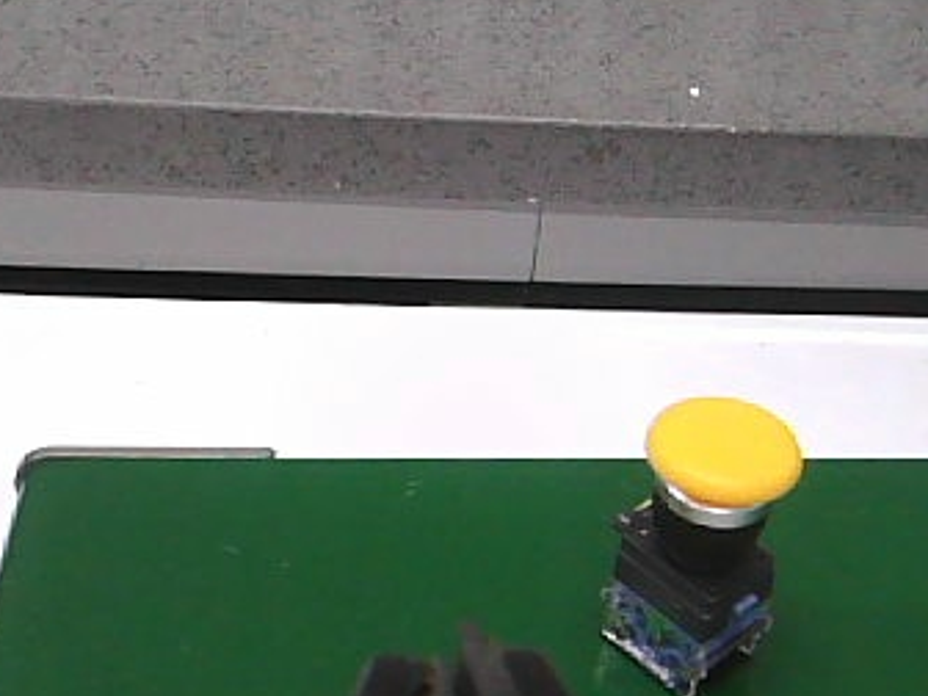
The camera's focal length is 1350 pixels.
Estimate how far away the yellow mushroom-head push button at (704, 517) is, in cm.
36.9
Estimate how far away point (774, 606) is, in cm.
39.4
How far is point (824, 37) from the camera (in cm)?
63.5
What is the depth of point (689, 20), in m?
0.64
